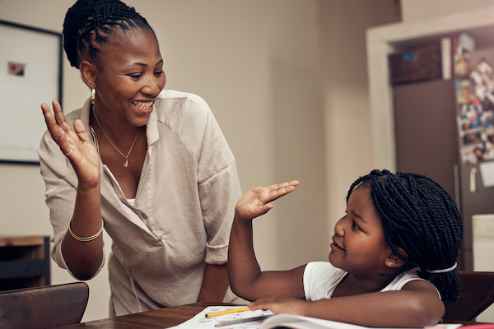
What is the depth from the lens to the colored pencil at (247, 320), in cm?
72.1
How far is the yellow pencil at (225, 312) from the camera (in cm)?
79.9
